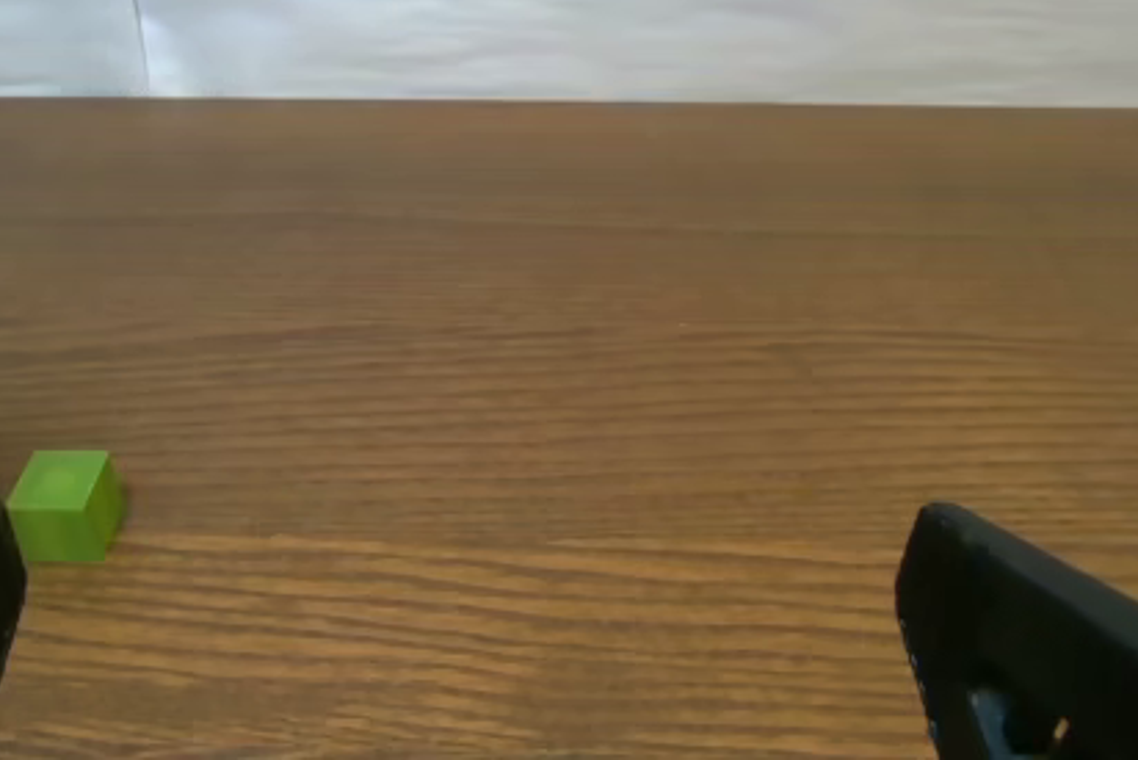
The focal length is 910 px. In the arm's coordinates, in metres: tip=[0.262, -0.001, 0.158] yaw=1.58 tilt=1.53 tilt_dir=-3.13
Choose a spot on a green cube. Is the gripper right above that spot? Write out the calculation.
Green cube: at (67, 509)
Where the gripper would land: below the image
Offset right in the image ~ -0.125 m
Offset up in the image ~ 0.134 m
Image right, in the arm's axes = (cos(yaw), sin(yaw)) = (cos(1.58), sin(1.58)) = (-0.009, 1.000)
Image up, in the arm's axes = (-sin(yaw), cos(yaw)) = (-1.000, -0.009)
Move = offset right * image right + offset up * image up = -0.125 * (-0.009, 1.000) + 0.134 * (-1.000, -0.009) = (-0.133, -0.126) m
Goal = tip + move = (0.262, -0.001) + (-0.133, -0.126) = (0.129, -0.127) m
Distance to move = sqrt((-0.133)**2 + (-0.126)**2) = 0.183 m
Lined up (within 0.02 m)? 0.183 >= 0.02, so no
